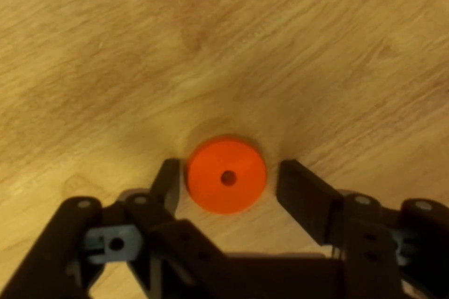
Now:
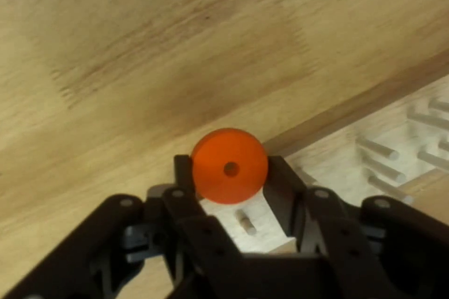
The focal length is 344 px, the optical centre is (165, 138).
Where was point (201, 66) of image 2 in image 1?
[440, 144]
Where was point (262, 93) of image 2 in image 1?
out of view
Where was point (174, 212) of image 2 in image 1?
on the gripper
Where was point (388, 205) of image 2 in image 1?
on the gripper
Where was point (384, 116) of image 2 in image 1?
out of view
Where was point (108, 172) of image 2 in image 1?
hidden
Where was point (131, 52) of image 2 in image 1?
[361, 136]
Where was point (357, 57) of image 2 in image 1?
out of view
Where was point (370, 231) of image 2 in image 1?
on the gripper
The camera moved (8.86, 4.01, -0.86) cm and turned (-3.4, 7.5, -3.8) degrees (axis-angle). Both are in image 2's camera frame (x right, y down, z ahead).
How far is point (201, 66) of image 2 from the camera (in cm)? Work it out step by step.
Same point in image 1: (440, 144)
Lens distortion: small
Corrected for the turn = (440, 144) rotated by (3.4, -7.5, 3.8) degrees = (372, 139)
Shift in x = 372 - 201 = 171 px
Pixels from centre = 372 - 165 = 207 px
Depth = (focal length × move right - pixels from centre × move ahead) / shift = (344 × 8.86 - 207 × (-0.86)) / 171 = (3047.84 - (-178.02)) / 171 = 3225.86 / 171 = 18.9 cm
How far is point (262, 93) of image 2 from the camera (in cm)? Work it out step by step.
Same point in image 1: out of view, so can't triangulate
Depth ≈ 19.8 cm
